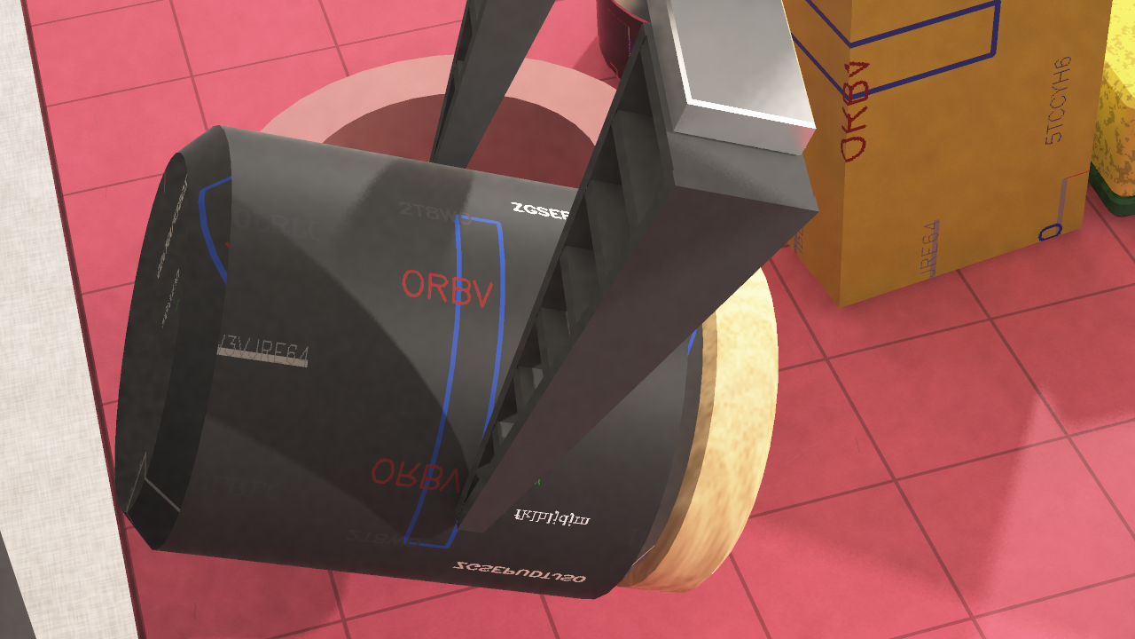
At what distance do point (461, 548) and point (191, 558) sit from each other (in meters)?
0.14

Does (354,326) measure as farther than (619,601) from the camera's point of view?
No

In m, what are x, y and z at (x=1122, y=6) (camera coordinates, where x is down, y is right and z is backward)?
(-0.084, 0.149, -0.586)

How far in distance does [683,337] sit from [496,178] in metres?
0.10

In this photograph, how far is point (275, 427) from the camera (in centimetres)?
36.3

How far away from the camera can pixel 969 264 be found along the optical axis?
0.57 m

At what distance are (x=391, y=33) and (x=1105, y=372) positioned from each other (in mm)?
245

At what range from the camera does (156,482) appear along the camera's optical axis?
0.37 m

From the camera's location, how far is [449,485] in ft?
1.23

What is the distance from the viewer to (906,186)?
54.1 centimetres

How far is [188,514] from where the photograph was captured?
0.37 m

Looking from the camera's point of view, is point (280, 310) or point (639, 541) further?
point (639, 541)

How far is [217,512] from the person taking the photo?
0.37m

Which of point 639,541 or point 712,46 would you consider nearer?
point 712,46

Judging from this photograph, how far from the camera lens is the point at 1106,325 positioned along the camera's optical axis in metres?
0.55

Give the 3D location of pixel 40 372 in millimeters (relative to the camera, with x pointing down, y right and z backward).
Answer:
(40, -402, -1664)

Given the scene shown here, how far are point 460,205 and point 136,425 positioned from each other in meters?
0.07
